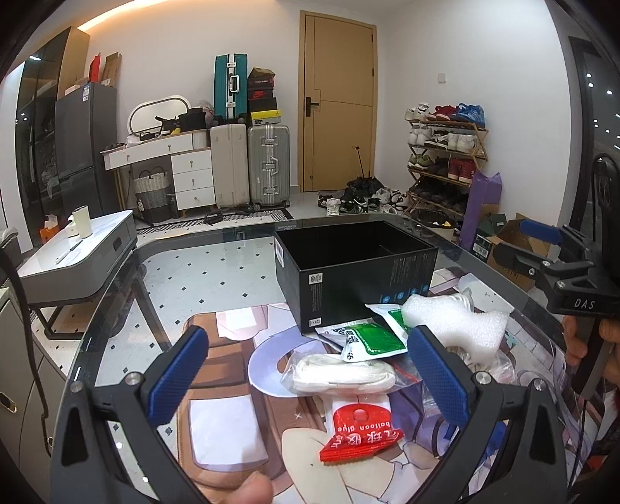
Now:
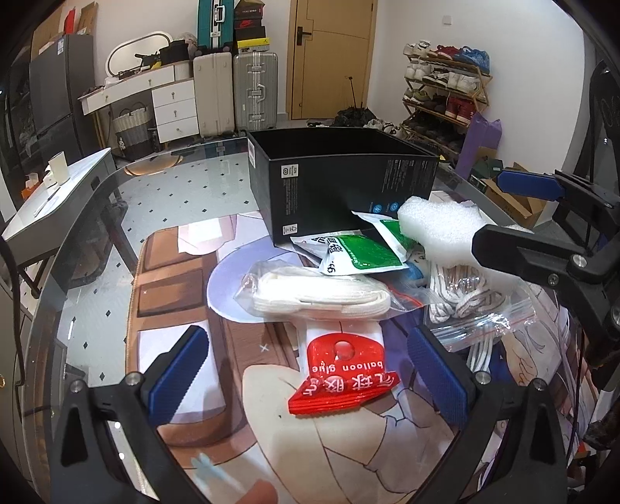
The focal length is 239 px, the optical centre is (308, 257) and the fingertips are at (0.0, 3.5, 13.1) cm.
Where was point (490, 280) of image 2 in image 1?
[474, 355]
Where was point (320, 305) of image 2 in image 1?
[343, 385]
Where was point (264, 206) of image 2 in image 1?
[292, 300]
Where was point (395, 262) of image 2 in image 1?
[400, 346]
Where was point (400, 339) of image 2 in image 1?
[404, 405]
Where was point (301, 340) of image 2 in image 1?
[328, 409]
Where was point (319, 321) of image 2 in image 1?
[342, 396]
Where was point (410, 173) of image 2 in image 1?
[413, 266]
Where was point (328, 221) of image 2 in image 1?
[345, 313]
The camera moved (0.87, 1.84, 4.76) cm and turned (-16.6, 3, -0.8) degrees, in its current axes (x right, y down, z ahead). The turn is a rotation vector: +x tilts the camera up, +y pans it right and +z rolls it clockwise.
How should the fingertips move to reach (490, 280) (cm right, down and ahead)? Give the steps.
In image 1: (474, 355)
Lens distortion: too large to triangulate
Estimated depth ≈ 11.4 cm
Right of the camera ≈ 11.1 cm
Down from the camera ≈ 1.4 cm
Offset = (right, down, depth) − fingertips = (11.1, 1.4, 11.4) − (0.0, 3.5, 13.1) = (11.1, -2.1, -1.7) cm
If I closed now, would that point be between the fingertips? no
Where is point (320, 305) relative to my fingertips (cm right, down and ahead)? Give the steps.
In image 1: (343, 385)
Lens distortion: too large to triangulate
Estimated depth ≈ 11.5 cm
Right of the camera = (x − centre x) × depth / focal length = (320 − 308) × 11.5 / 239 = 0.6 cm
Down from the camera = (y − centre y) × depth / focal length = (305 − 257) × 11.5 / 239 = 2.3 cm
Offset = (right, down, depth) − fingertips = (0.6, 2.3, 11.5) − (0.0, 3.5, 13.1) = (0.6, -1.2, -1.6) cm
If I closed now, would that point be between the fingertips? maybe
